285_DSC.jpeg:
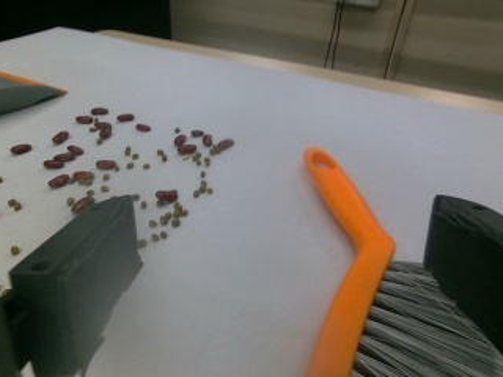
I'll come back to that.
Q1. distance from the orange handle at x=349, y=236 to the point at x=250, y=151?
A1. 11.7 centimeters

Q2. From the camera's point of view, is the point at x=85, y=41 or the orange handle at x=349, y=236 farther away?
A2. The point at x=85, y=41

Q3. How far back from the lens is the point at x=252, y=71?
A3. 43.8 centimeters

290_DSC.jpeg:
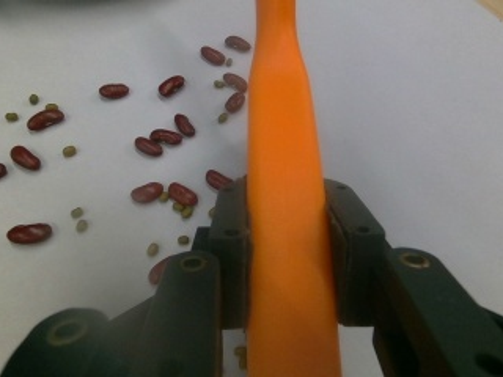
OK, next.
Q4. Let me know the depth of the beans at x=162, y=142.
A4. 17.4 centimeters

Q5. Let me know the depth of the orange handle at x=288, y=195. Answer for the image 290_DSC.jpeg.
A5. 8.1 centimeters

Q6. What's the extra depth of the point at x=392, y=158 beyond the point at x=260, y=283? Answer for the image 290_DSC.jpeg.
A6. 11.3 centimeters

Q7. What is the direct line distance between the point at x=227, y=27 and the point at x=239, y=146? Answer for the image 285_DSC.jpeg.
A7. 143.4 centimeters

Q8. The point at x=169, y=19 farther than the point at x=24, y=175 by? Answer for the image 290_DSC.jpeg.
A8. 6.2 centimeters

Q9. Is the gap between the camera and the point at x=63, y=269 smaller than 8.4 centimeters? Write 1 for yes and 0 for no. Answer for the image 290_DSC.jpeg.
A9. 0

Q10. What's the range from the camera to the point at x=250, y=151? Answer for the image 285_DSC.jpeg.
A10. 28.5 centimeters

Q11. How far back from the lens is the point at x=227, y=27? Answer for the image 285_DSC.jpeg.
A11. 154.1 centimeters

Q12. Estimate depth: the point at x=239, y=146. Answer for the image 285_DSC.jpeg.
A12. 29.1 centimeters

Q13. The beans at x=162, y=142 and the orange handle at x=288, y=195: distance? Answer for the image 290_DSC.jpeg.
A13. 11.1 centimeters

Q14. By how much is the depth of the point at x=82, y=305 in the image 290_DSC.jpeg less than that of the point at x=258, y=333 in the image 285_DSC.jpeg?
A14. 2.3 centimeters

